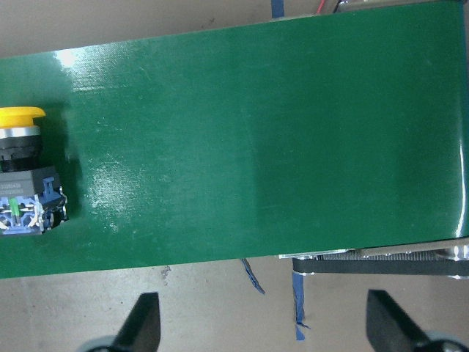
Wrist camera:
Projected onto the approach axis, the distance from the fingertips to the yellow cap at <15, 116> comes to 0.056 metres.
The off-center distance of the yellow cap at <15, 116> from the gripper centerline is 0.146 metres left.
